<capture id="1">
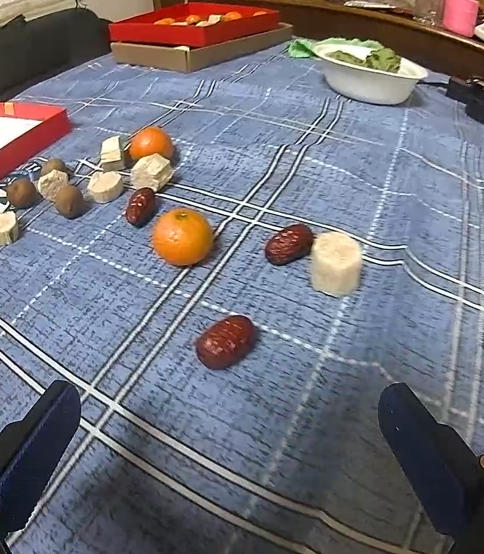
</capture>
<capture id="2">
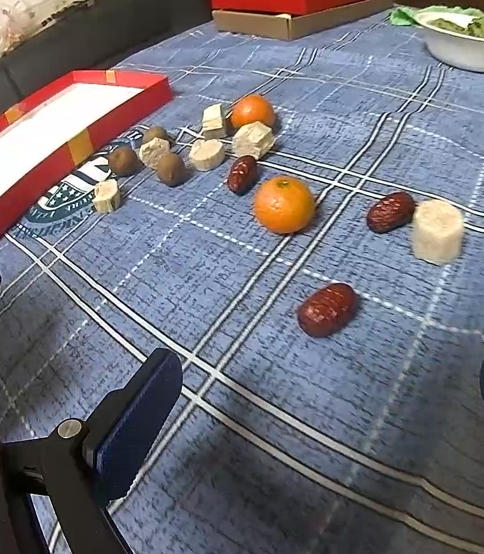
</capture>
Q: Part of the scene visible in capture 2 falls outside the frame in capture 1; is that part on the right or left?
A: left
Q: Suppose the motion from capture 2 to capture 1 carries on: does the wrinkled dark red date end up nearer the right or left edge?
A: left
